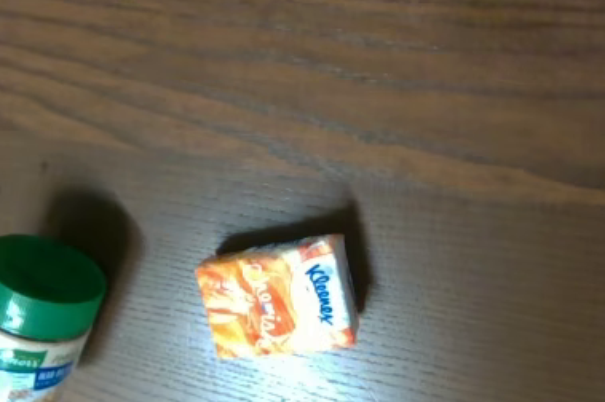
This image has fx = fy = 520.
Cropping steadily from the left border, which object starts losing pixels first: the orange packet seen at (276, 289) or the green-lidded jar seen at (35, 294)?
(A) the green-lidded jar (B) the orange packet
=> (A)
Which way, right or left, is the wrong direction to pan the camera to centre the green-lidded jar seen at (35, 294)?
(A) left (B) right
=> (B)
